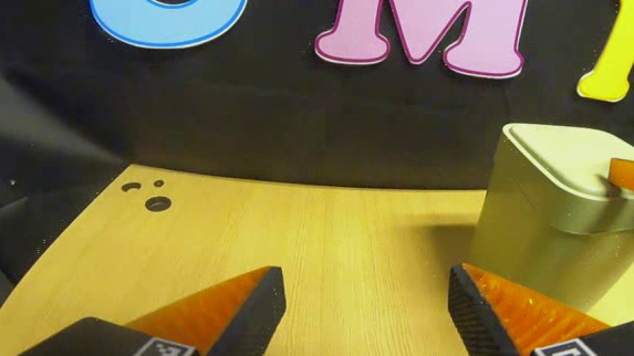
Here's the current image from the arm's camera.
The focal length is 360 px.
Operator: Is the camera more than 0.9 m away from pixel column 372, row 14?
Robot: no
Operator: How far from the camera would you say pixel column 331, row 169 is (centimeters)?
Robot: about 66.2 cm
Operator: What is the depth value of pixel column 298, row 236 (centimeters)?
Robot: about 59.3 cm
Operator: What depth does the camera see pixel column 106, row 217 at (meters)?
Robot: about 0.569 m
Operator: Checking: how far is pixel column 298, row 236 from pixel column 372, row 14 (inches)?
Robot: about 16.4 in
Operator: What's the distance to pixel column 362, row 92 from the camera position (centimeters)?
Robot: about 54.8 cm
